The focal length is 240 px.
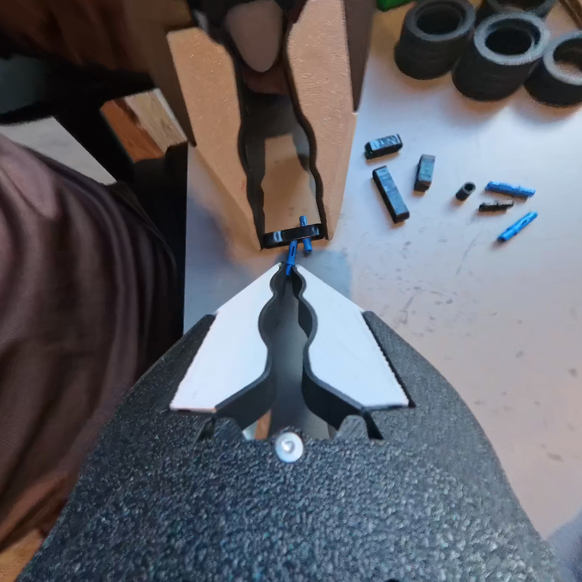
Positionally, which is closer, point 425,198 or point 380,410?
point 380,410

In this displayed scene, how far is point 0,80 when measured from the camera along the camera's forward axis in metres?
0.260

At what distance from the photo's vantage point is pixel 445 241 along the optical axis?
148mm

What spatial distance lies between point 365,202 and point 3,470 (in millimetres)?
256

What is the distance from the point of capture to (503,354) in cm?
13.1

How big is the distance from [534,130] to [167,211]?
1.071 ft

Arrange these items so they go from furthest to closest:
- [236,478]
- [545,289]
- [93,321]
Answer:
[93,321] > [545,289] > [236,478]

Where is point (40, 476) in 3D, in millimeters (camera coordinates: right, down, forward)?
(-156, 116, 152)

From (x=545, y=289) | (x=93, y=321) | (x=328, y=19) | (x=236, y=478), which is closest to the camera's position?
(x=236, y=478)

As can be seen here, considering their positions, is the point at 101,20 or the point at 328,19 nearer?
the point at 328,19

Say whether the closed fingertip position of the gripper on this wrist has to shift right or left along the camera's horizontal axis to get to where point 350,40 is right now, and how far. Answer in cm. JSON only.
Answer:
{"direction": "right", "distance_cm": 2.5}

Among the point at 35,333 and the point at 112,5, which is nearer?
the point at 35,333

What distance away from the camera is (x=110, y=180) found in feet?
3.490

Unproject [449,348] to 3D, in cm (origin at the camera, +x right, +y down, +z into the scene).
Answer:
(8.7, 3.2, 13.5)

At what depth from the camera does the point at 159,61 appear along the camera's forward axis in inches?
4.11

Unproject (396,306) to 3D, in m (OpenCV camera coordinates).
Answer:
(0.062, 0.009, 0.143)

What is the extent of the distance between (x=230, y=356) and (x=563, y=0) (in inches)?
12.78

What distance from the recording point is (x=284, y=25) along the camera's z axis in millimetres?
117

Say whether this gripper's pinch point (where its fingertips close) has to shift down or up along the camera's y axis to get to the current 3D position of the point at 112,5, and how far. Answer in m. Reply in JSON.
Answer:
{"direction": "up", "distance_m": 0.186}

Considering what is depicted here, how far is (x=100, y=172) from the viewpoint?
107.4cm

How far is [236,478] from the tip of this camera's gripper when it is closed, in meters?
0.118

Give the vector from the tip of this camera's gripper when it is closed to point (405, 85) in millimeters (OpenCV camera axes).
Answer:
(83, -134, 23)

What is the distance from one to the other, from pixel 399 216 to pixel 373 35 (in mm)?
159

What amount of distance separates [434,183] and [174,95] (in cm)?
15.3

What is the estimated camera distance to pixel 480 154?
0.157 meters

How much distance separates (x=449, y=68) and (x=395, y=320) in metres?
0.181

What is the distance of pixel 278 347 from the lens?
0.478 ft
